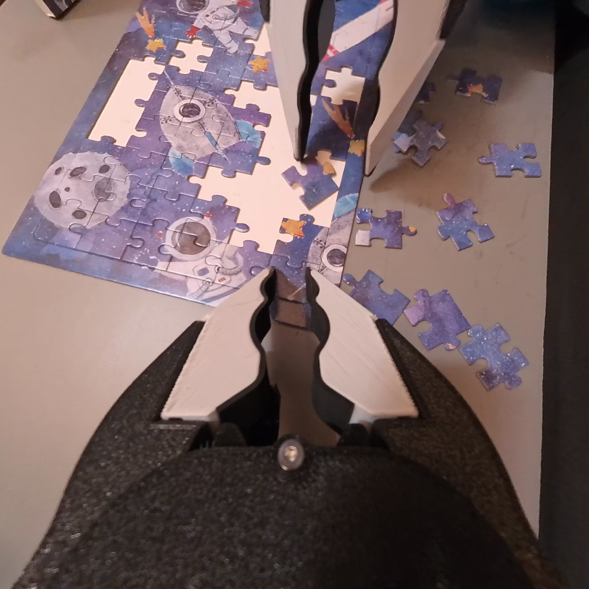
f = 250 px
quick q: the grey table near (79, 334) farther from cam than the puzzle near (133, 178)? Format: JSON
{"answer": false}
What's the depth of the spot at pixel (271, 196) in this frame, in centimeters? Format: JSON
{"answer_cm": 17.0}
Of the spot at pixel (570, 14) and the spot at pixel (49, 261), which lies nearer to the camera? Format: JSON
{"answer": "spot at pixel (49, 261)"}
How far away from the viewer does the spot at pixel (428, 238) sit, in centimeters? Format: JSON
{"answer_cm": 16.4}
